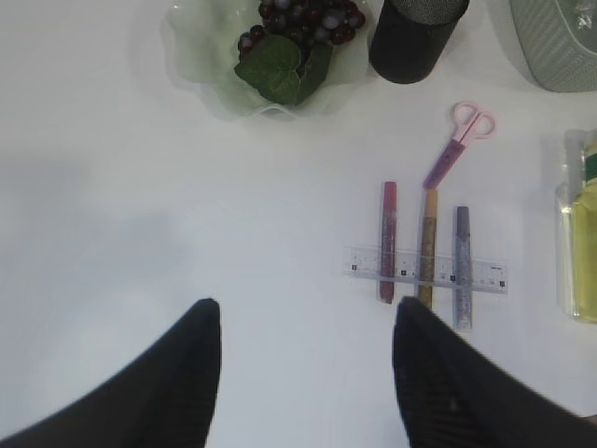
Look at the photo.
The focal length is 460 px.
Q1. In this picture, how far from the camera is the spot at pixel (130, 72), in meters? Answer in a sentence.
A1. I'd estimate 0.534 meters.

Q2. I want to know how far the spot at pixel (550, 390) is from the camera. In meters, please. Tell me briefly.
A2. 0.448 meters, roughly.

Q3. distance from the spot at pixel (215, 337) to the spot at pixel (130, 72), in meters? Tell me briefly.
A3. Approximately 0.493 meters.

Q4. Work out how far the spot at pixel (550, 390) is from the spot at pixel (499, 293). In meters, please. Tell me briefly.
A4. roughly 0.100 meters

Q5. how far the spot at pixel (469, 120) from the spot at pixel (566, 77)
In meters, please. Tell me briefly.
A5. roughly 0.110 meters

